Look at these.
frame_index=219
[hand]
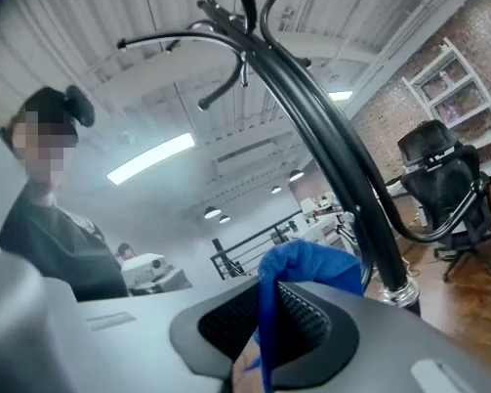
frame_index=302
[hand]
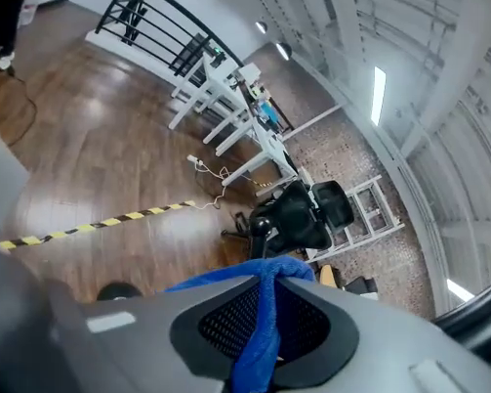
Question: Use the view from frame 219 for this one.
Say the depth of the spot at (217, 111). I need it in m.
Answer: It's roughly 2.29 m from the lens.

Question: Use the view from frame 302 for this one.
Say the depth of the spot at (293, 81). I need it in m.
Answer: The spot at (293, 81) sits about 4.07 m away.

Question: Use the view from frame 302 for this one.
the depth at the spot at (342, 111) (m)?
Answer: I'd say 3.08 m.

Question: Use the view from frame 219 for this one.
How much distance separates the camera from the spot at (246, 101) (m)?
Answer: 2.35 m from the camera.

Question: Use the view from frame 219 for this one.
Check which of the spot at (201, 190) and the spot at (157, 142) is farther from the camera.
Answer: The spot at (201, 190), I'd say.

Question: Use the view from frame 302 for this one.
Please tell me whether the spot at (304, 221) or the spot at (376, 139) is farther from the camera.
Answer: Probably the spot at (376, 139).

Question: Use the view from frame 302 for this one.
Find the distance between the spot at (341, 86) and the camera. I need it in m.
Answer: Maybe 2.84 m.

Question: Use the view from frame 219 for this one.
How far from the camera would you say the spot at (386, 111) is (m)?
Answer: I'd say 2.04 m.

